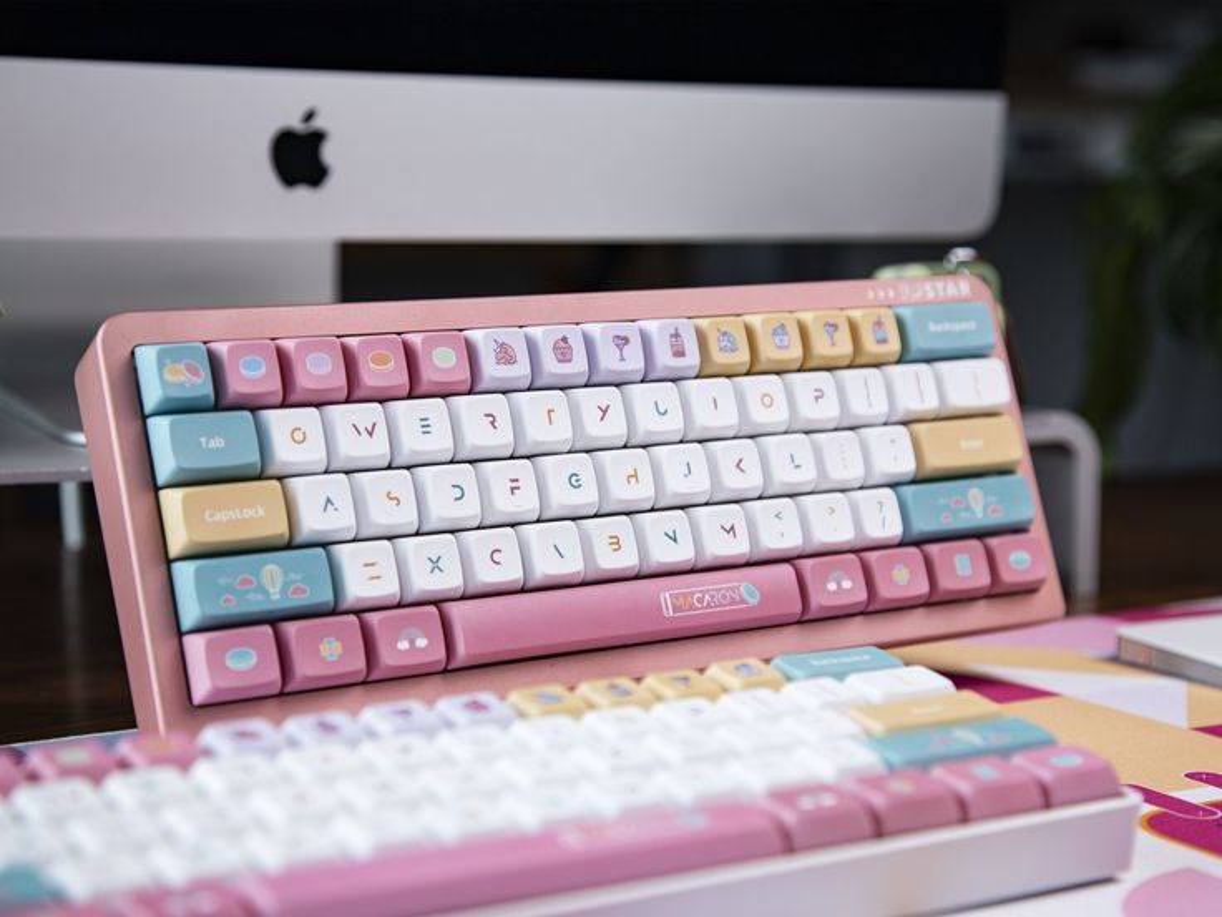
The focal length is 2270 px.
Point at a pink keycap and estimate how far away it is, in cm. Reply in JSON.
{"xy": [618, 613], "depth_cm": 70.3}
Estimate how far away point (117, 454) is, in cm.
65.0
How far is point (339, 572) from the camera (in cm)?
66.7
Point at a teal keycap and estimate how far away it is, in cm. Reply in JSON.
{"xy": [960, 743], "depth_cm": 62.1}
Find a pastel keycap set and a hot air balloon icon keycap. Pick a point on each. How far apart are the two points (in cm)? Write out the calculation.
Pastel keycap set: at (557, 477), depth ≈ 70.0 cm
Hot air balloon icon keycap: at (251, 588), depth ≈ 65.3 cm
Difference in the image plane ≈ 9.2 cm
Depth difference = 70.0 - 65.3 = 4.7 cm
Straight-line distance = √(difference in the image plane² + depth difference²) = √(9.2² + 4.7²) = 10.3 cm
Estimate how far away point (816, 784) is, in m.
0.59
